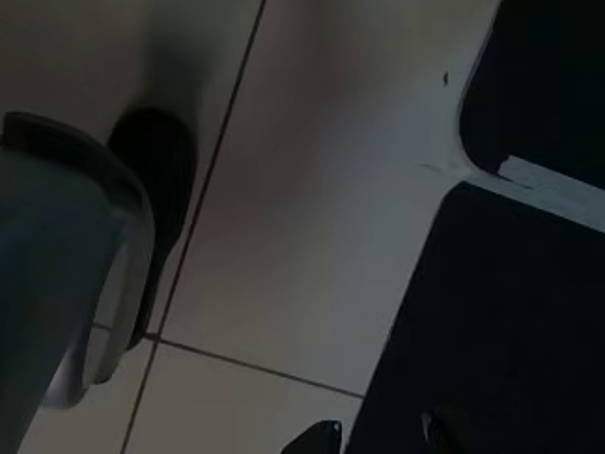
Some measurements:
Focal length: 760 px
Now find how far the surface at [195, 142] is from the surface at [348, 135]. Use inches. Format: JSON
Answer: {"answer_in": 4.5}
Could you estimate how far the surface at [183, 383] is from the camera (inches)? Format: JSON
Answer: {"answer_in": 23.7}
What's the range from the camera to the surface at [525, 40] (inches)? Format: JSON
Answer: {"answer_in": 23.1}
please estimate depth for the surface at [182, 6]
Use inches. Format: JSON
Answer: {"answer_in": 22.1}
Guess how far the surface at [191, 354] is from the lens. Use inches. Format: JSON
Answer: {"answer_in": 23.6}
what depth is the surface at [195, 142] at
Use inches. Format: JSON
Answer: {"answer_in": 22.7}
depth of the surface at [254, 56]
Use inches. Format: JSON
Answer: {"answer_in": 22.5}
